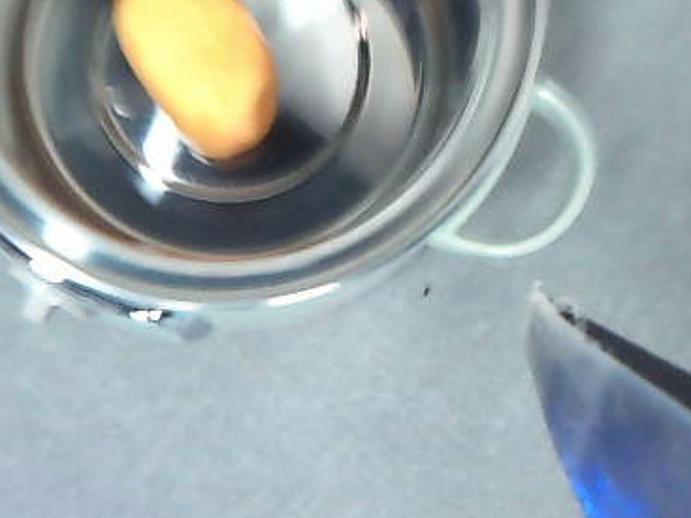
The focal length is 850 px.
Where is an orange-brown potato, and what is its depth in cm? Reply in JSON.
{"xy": [194, 57], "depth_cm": 33.9}
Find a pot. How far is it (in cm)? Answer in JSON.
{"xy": [501, 40], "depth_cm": 31.8}
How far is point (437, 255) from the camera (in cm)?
43.2
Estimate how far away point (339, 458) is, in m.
0.414
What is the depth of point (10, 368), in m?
0.423
